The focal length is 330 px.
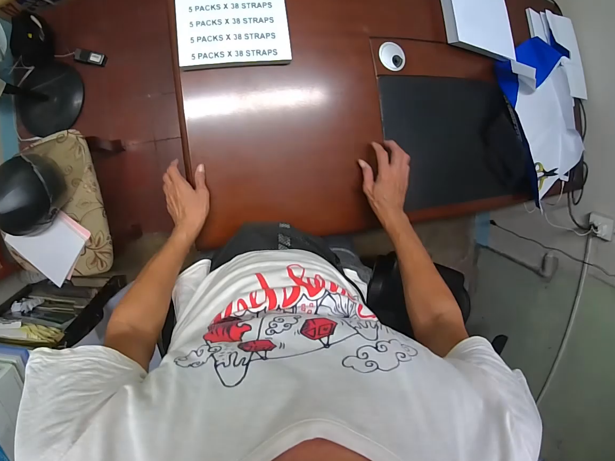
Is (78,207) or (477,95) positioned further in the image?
(78,207)

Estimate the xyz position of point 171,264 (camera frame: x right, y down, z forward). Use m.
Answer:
(-0.217, 0.058, 0.495)

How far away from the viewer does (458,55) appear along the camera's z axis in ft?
2.227

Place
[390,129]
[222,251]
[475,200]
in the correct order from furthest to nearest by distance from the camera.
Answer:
[475,200] → [390,129] → [222,251]

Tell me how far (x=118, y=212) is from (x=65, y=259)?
0.497 meters

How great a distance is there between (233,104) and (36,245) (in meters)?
0.814

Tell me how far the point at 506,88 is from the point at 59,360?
3.366 feet

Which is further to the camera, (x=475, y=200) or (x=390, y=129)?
(x=475, y=200)

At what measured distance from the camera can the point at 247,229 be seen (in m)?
0.556

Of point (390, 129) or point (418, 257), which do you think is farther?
point (390, 129)

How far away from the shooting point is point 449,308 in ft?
1.580

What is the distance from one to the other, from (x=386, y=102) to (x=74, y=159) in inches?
35.11

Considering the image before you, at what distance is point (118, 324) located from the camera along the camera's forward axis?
37.3 cm

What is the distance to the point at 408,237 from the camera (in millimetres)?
585

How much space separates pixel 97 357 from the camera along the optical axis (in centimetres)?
26.3

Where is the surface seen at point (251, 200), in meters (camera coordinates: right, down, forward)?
(-0.111, -0.060, 0.645)

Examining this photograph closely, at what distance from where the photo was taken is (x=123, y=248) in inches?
50.24

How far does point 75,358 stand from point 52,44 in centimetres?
152.0

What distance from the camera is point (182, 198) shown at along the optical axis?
22.35 inches

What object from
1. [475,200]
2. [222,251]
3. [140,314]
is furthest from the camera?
[475,200]

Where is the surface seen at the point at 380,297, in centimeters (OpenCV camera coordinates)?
(24.7, 21.8, 104.8)

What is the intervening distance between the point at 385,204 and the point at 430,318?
0.245m

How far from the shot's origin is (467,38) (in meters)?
0.623
